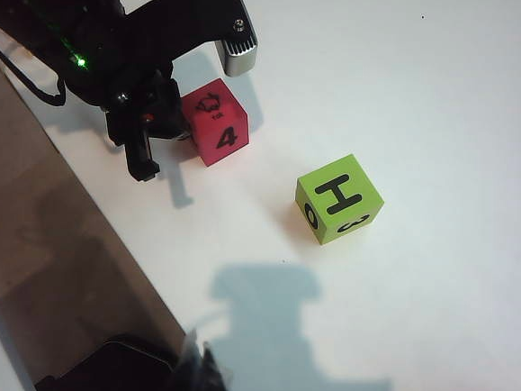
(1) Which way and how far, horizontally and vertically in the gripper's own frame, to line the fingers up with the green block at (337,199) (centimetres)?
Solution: It's 8 centimetres to the right and 9 centimetres down.
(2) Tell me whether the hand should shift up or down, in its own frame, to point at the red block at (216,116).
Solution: For pointing at the red block at (216,116), the required vertical shift in the gripper's own frame is down.
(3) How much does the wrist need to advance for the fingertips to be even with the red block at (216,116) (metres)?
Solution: About 0.29 metres, forward only.
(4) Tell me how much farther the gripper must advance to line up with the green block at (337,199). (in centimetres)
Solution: The green block at (337,199): 22 centimetres.
